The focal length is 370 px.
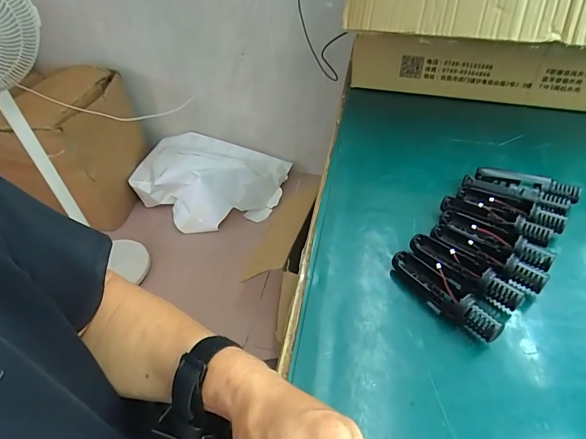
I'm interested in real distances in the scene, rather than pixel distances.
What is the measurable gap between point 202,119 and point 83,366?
1.677 metres

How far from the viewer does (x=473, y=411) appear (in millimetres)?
312

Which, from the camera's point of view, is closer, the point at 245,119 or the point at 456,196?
the point at 456,196

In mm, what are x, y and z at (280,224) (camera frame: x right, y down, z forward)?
(-54, 21, 1627)

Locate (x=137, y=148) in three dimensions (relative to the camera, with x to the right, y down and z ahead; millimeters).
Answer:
(-674, -310, 1595)

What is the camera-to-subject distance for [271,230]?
1.599m

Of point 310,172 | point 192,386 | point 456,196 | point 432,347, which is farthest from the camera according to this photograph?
point 310,172

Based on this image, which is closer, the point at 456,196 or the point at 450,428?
the point at 450,428

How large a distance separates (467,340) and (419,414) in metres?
0.093

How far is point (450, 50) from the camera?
0.636m

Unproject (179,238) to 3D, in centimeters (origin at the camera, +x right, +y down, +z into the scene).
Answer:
(-49.5, 8.1, 159.7)

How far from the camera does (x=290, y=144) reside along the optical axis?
6.022 ft

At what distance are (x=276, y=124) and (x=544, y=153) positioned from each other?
4.430 feet

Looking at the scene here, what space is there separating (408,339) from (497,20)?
466mm

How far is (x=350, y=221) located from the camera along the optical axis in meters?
0.484

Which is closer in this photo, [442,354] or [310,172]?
[442,354]

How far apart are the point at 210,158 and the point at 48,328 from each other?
4.674ft

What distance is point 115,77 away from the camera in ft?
5.244

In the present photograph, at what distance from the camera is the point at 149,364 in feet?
1.019

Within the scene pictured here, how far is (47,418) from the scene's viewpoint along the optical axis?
0.225 meters

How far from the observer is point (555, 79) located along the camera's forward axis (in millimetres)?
625

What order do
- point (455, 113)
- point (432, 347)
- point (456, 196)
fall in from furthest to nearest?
point (455, 113) → point (456, 196) → point (432, 347)

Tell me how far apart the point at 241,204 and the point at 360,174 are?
1074 mm
